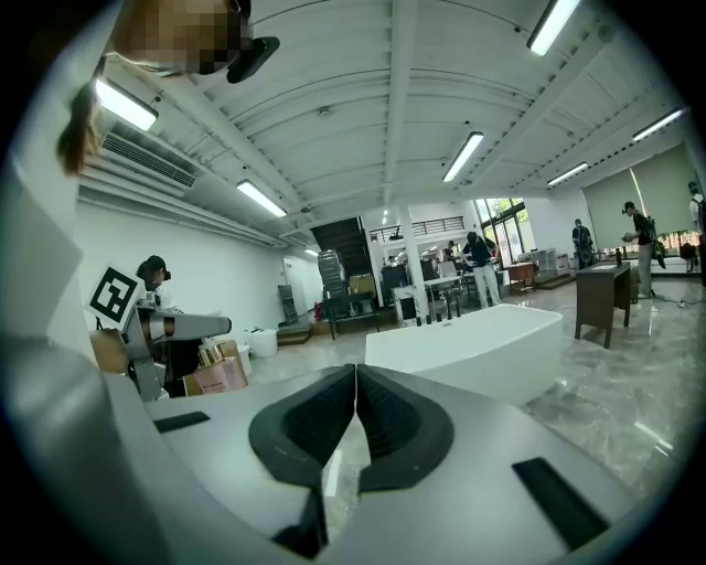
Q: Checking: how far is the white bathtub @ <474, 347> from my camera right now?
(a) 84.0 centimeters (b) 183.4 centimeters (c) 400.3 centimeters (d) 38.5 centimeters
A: (a)
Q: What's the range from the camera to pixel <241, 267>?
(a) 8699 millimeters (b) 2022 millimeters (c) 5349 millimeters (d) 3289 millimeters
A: (d)
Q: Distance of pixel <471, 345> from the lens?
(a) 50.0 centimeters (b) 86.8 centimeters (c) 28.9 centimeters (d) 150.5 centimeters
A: (b)
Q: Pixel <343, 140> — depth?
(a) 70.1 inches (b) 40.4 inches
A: (a)
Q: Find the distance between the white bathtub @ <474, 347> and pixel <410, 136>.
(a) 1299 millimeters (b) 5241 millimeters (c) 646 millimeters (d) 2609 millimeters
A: (d)
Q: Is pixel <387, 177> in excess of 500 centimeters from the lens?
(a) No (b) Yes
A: (a)
